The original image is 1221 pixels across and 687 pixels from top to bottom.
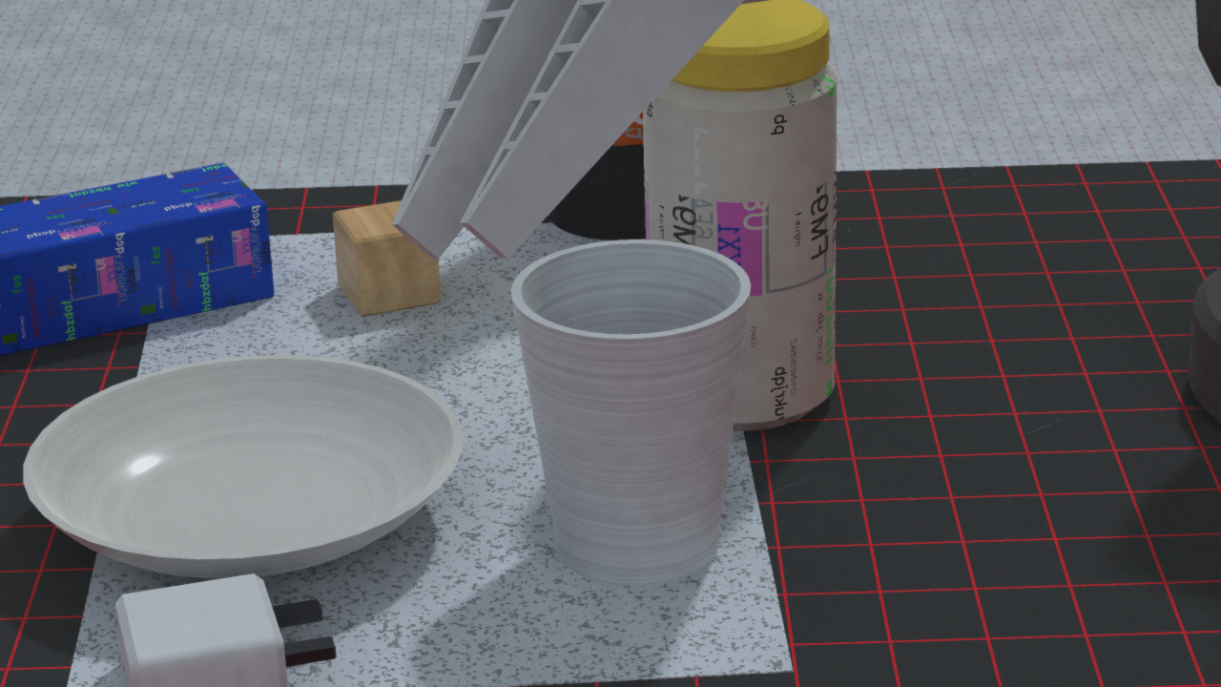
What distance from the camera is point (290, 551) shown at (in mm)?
836

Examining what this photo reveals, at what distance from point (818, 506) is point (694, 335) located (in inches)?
4.36

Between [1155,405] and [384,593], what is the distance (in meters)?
0.281

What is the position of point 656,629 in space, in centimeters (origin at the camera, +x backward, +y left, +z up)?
(-83.9, -1.4, -8.5)

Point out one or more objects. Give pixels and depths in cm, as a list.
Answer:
- plug (214, 635): 79.9 cm
- bowl (243, 464): 93.3 cm

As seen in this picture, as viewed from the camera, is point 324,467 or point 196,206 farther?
point 196,206

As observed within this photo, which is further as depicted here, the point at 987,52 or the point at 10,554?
the point at 987,52

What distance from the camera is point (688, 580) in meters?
0.865

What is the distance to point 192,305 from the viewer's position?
104.9 centimetres

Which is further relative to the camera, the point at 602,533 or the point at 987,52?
the point at 987,52

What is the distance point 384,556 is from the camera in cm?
88.3

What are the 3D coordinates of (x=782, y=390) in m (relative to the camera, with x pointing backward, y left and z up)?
(-0.943, -0.058, -0.016)

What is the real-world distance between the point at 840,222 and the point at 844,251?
2.8cm

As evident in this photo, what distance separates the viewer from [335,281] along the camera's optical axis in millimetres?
1075

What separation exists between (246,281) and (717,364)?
0.921ft

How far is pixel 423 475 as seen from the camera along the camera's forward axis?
90.2 cm

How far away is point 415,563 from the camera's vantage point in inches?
34.60

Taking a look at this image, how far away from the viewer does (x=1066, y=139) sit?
359.7 centimetres
